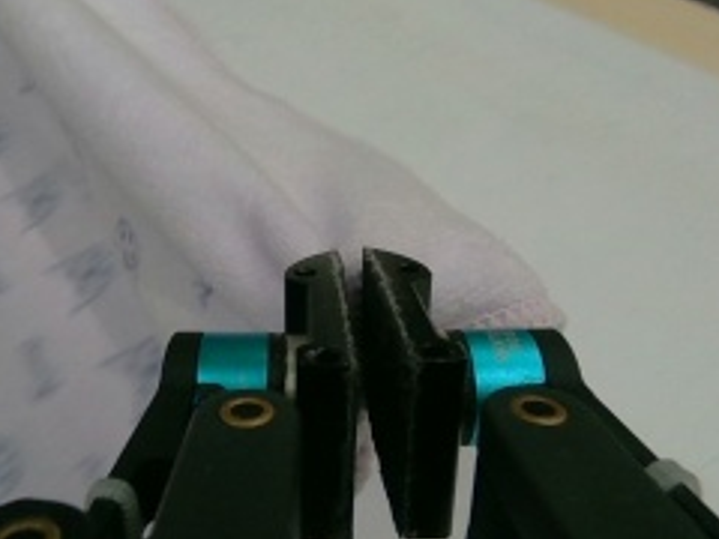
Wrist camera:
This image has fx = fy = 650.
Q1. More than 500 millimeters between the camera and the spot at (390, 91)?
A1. No.

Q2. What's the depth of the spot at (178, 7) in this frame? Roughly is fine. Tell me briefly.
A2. Depth: 355 millimeters.

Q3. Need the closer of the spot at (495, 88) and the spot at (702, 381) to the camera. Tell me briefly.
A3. The spot at (702, 381) is in front.

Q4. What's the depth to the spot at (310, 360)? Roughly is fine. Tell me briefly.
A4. It's 81 millimeters away.

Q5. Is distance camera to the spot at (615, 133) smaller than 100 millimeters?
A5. No.

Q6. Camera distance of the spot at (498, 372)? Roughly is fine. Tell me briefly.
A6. 84 millimeters.

